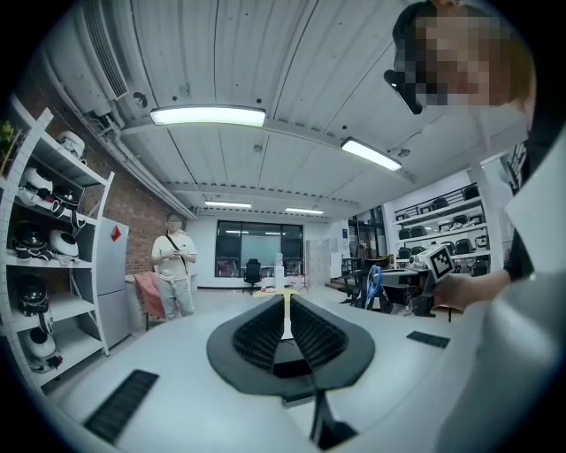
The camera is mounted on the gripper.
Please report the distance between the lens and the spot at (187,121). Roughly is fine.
Approximately 1.0m
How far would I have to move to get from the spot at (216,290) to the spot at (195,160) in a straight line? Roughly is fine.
Approximately 4.0m
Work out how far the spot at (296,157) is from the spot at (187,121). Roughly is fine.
Approximately 1.8m
